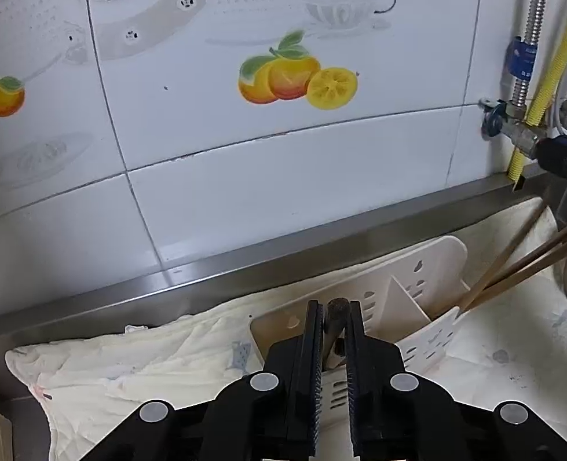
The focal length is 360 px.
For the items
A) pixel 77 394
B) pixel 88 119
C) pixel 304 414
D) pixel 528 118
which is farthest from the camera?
pixel 528 118

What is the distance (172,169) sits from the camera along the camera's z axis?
0.276m

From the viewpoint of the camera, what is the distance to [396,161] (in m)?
0.348

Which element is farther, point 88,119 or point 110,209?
point 110,209

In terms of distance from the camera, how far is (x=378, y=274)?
285 mm

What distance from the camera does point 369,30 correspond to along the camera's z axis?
0.249m

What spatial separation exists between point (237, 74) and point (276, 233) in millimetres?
163

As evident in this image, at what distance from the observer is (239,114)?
26.6 cm

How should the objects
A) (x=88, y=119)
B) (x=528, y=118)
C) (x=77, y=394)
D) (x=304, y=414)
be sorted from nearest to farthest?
(x=304, y=414), (x=88, y=119), (x=77, y=394), (x=528, y=118)

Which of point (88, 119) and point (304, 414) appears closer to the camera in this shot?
point (304, 414)

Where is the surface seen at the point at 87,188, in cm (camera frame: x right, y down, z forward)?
(-16.1, -3.2, 25.7)

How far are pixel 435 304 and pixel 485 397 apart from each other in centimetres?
12.1

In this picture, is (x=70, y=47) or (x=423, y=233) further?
(x=423, y=233)

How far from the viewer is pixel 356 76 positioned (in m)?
0.274

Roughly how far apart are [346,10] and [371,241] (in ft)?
0.770

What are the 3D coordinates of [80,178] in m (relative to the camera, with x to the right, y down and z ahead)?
(-0.164, -0.039, 0.250)

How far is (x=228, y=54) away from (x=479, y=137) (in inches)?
11.90

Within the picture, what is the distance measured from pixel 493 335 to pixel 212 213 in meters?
0.346

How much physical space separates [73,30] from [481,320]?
1.630 ft

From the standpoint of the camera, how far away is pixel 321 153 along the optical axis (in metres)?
0.313

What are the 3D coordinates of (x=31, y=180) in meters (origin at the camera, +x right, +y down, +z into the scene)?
(-0.205, -0.038, 0.232)

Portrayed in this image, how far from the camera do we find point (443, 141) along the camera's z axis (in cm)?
35.2

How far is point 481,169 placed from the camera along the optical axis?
0.404m
